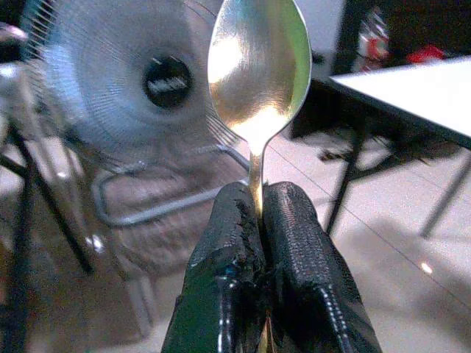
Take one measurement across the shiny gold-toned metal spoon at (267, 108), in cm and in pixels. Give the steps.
Physical size ≈ 3.3 cm
Opposite edges: (215, 108), (299, 108)
Apparent size = 299 − 215 = 84 px
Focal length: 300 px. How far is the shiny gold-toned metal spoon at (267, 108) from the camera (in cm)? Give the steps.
Distance from the camera = focal length × physical size / apparent size = 300 × 3.3 / 84 = 11.8 cm
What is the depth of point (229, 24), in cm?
11.5
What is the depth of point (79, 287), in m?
0.922
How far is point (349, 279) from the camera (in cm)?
6.1
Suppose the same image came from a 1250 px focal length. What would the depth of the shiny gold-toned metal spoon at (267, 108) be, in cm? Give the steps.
Distance from the camera = focal length × physical size / apparent size = 1250 × 3.3 / 84 = 49.1 cm
